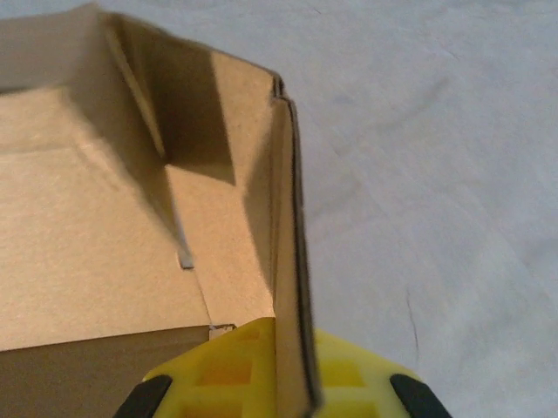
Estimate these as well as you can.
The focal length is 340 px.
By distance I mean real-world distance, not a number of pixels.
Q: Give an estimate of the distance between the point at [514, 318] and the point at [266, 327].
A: about 19.7 centimetres
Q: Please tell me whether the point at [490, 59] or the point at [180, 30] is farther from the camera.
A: the point at [490, 59]
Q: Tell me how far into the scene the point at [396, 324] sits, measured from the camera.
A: about 19.5 centimetres
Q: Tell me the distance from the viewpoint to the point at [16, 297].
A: about 15.8 centimetres
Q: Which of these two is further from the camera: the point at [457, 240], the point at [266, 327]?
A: the point at [457, 240]
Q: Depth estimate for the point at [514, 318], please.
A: about 20.8 centimetres
